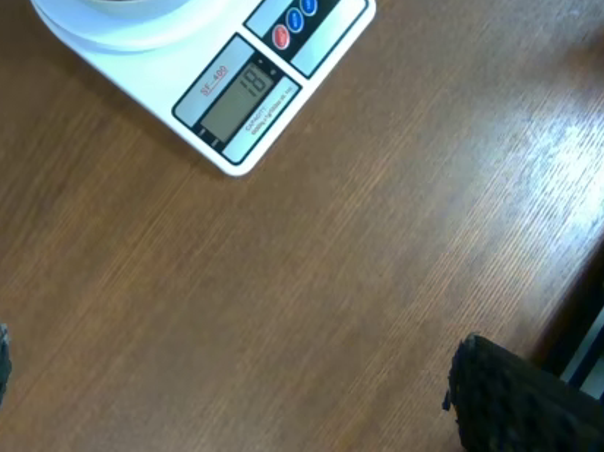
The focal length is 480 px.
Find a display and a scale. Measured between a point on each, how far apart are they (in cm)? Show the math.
Display: pixel (239, 101), depth ≈ 30.3 cm
Scale: pixel (223, 63), depth ≈ 30.2 cm
Difference across the image ≈ 2.6 cm
Depth difference = 30.3 - 30.2 = 0.1 cm
Distance = sqrt(difference across the image^2 + depth difference^2) = sqrt(2.6^2 + 0.1^2) = 2.6 cm
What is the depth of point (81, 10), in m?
0.283
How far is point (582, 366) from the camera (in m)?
0.289
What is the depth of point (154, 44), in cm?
29.1
